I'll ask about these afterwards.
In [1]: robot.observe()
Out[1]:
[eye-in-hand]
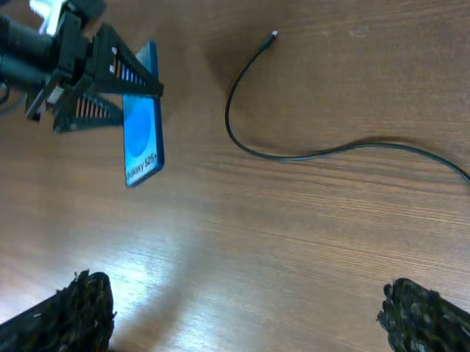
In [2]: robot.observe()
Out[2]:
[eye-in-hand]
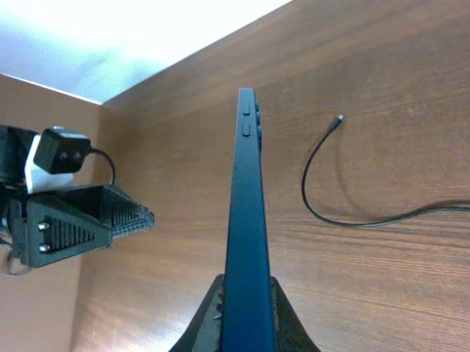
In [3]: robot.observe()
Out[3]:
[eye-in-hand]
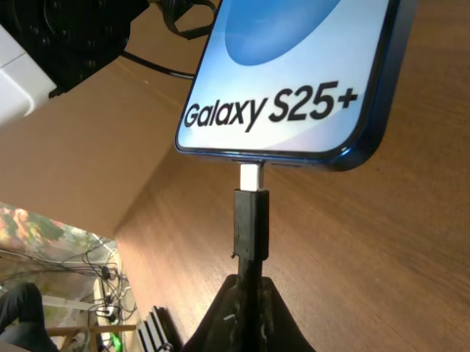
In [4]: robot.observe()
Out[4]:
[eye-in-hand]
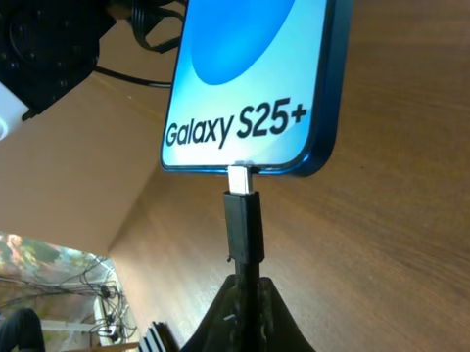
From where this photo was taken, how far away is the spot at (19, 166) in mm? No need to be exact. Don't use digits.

Seven hundred twenty-two millimetres.

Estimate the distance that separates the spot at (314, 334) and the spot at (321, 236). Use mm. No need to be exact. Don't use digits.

One hundred nineteen millimetres.

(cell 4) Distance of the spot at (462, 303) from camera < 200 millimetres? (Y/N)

N.

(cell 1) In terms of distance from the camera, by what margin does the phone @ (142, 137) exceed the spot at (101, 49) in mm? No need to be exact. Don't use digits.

Sixty-six millimetres.

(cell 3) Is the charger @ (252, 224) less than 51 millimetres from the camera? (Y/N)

N.

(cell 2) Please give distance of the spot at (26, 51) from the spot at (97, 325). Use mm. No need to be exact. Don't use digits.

Seven hundred twelve millimetres.

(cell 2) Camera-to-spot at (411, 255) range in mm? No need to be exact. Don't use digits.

Three hundred fifty-four millimetres.

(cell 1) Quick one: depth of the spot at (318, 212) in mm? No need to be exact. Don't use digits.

Three hundred fifty-eight millimetres.

